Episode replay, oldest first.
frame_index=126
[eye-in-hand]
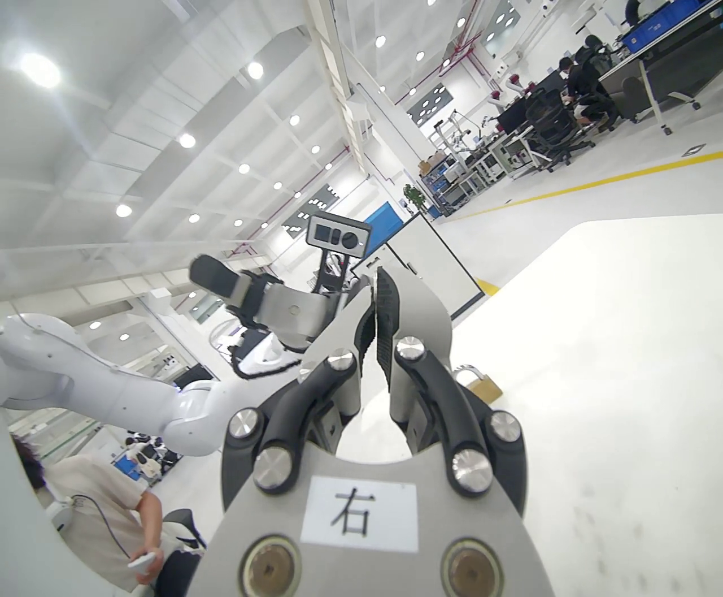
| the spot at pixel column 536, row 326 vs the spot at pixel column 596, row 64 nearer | spot at pixel column 536, row 326 |
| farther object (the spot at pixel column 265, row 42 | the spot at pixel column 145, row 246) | spot at pixel column 145, row 246 |
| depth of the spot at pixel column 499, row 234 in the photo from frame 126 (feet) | 11.0 |
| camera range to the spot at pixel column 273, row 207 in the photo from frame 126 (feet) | 20.4 |
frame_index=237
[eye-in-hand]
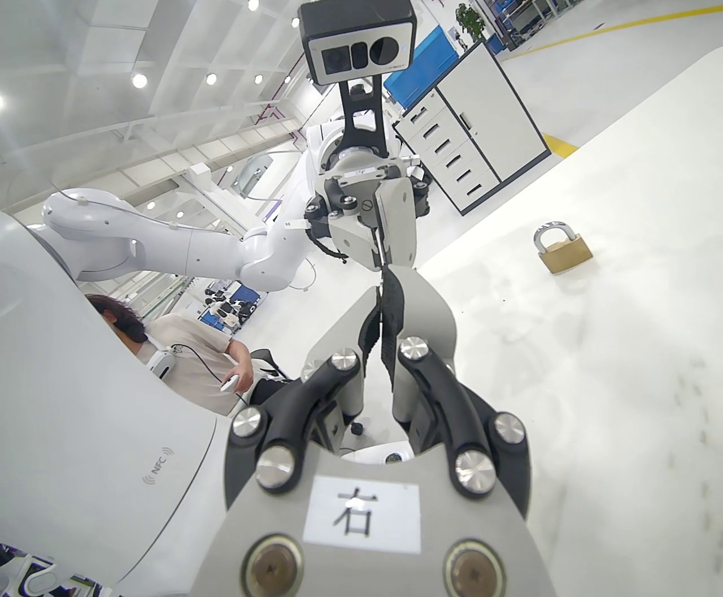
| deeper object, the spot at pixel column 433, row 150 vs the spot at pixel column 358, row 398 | spot at pixel column 433, row 150 |
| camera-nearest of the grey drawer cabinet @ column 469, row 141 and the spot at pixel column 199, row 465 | spot at pixel column 199, row 465 |
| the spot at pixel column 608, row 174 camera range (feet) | 1.1 |
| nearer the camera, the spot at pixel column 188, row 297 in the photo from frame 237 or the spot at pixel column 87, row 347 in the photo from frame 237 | spot at pixel column 87, row 347 in the photo from frame 237 |
